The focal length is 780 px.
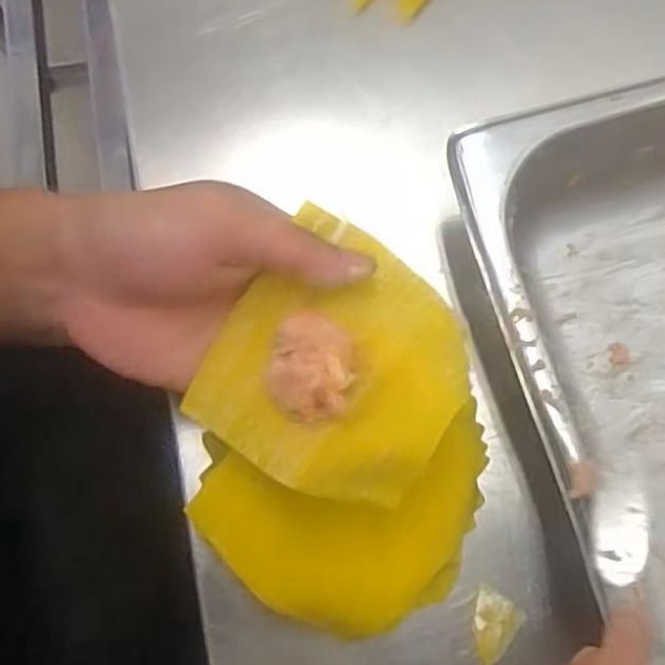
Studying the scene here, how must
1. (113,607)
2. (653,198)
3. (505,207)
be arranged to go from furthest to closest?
1. (113,607)
2. (653,198)
3. (505,207)

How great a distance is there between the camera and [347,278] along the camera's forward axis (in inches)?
11.03

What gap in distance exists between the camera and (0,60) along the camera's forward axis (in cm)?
118.6

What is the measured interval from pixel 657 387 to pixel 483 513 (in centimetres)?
10.4

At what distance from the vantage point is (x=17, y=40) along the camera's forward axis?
1.155 metres

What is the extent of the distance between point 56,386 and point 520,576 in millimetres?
314

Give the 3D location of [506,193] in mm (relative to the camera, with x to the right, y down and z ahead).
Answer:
(74, -59, 332)

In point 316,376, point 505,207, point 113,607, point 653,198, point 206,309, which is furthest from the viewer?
point 113,607

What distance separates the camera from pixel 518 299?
0.322m

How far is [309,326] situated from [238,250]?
37mm

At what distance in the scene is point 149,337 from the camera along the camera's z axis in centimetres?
30.0

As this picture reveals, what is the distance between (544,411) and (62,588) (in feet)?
1.091

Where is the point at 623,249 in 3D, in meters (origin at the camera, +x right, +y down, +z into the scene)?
(0.145, -0.042, 0.390)

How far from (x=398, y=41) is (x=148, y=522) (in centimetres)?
41.5

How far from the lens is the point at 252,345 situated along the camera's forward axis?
0.302m

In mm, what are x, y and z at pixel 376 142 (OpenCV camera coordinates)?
(38, -165, 678)

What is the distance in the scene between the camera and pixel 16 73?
120.9cm

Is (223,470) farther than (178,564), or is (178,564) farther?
(178,564)

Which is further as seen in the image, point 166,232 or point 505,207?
point 505,207

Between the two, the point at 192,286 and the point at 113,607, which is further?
the point at 113,607

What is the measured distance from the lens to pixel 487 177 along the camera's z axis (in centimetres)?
33.3

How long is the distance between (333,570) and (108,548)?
0.220 meters

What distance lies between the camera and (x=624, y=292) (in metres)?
0.385
